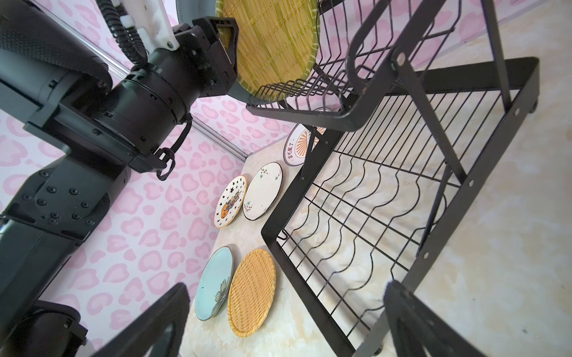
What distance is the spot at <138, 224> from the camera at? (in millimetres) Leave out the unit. 709
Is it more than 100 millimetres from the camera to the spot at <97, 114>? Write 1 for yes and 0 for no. 1
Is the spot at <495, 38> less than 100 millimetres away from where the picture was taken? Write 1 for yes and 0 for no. 0
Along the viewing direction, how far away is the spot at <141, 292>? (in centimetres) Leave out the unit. 68.4
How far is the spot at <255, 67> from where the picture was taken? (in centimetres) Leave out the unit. 31.3
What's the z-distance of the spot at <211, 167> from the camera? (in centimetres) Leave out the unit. 91.5
